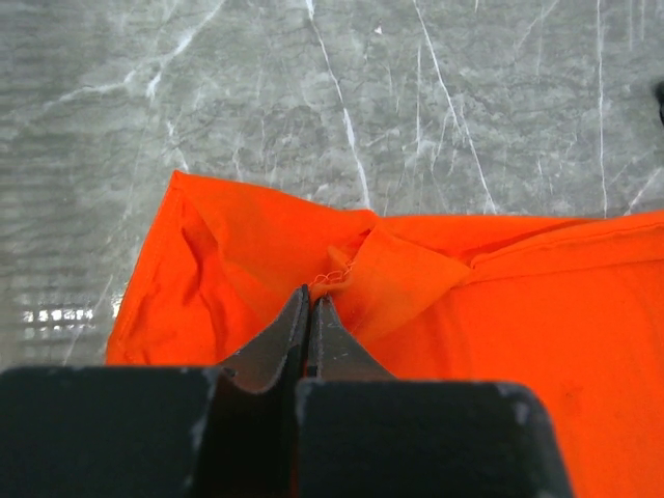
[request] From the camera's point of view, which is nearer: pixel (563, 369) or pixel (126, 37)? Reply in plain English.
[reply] pixel (126, 37)
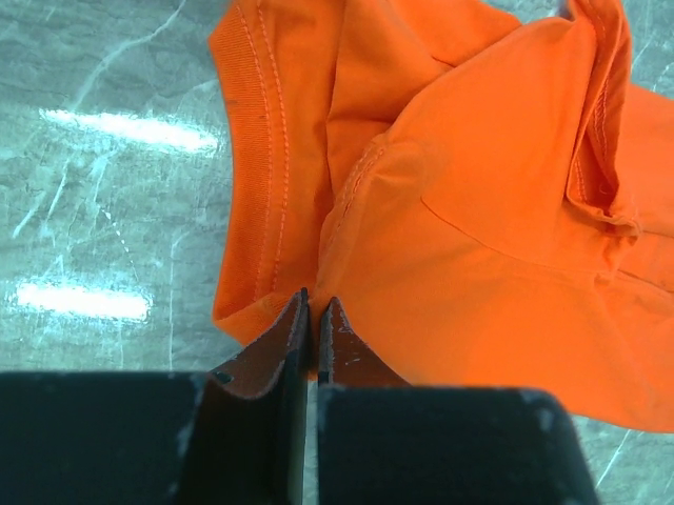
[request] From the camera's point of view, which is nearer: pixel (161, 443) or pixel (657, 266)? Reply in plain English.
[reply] pixel (161, 443)
